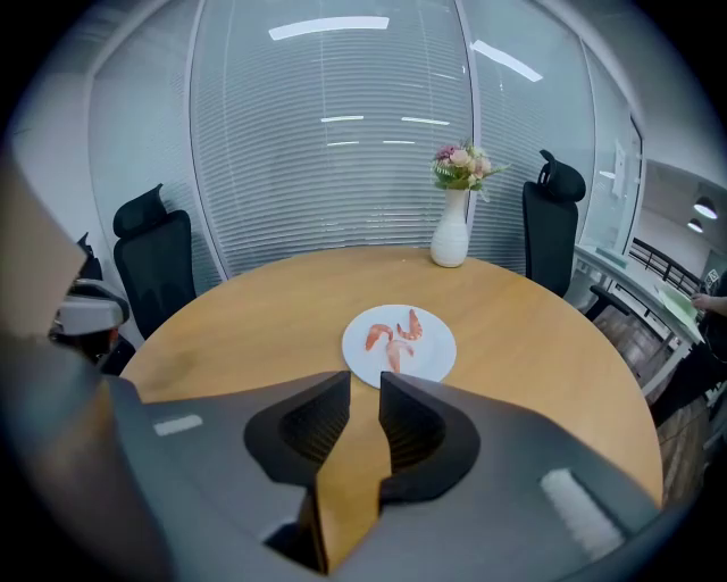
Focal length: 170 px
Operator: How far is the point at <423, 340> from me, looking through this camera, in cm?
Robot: The depth is 22.7 centimetres.
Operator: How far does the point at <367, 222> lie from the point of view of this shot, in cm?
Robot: Around 63.4 centimetres.
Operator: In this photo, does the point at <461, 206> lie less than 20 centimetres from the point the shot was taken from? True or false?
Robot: false
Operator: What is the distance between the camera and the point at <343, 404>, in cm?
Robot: Around 8.7 centimetres.
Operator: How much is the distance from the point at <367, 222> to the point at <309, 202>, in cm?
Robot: I get 23.1 centimetres.
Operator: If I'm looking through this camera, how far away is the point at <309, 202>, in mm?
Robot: Somewhere near 584 millimetres.
